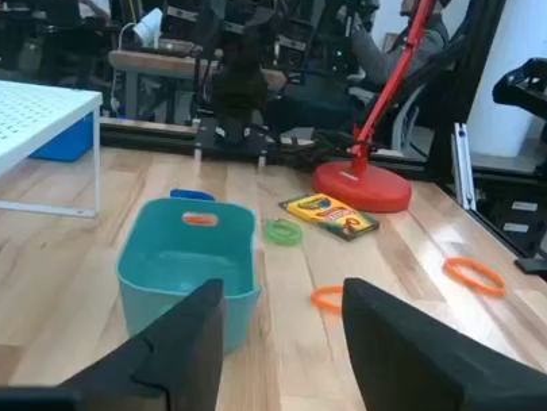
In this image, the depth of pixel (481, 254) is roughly 54.7 cm.
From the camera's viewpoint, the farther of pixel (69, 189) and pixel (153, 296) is pixel (69, 189).
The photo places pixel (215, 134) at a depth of 73.6 cm.
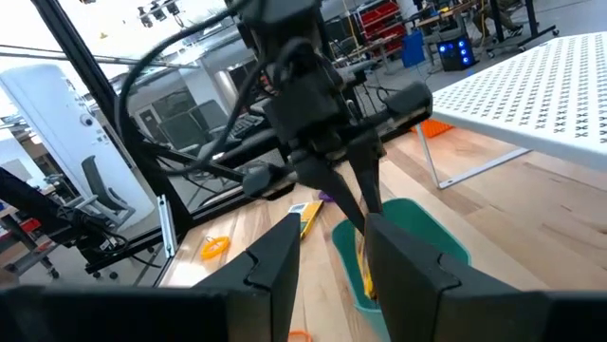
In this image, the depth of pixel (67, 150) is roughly 323.5 cm.
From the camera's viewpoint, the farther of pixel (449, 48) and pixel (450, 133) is pixel (449, 48).
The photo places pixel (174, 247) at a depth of 66.9 cm.
